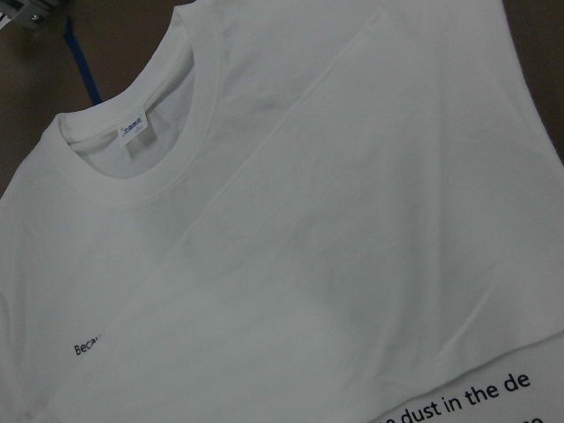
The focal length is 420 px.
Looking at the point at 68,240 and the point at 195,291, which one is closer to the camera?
the point at 195,291

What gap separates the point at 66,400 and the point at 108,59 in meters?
0.301

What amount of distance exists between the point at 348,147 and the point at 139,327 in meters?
0.219

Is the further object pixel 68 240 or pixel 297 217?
pixel 68 240

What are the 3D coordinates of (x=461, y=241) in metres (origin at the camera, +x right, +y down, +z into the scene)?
(0.107, 0.018, 0.247)

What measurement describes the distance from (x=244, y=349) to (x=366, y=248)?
0.378 feet

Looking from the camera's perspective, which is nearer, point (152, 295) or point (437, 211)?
point (437, 211)

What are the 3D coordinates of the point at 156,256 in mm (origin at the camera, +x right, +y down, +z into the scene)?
(-101, 36, 337)

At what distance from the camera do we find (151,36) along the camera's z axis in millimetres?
349

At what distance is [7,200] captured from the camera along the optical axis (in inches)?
16.09

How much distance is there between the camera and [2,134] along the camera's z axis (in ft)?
1.370

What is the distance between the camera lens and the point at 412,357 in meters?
0.255

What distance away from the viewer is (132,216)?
348 mm

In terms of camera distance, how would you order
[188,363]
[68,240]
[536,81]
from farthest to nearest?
[68,240]
[188,363]
[536,81]

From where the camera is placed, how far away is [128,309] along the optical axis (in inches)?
13.56

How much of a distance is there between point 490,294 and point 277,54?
0.214m

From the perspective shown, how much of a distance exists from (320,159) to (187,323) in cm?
16.1

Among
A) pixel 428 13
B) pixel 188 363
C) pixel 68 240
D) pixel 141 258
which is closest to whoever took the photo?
pixel 428 13

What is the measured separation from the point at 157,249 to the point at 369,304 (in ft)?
0.572

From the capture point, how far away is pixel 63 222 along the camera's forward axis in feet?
1.240

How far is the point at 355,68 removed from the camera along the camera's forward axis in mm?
280

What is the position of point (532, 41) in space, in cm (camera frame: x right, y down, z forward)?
(14.6, -9.9, 24.1)

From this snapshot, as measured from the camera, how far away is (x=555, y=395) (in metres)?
0.226
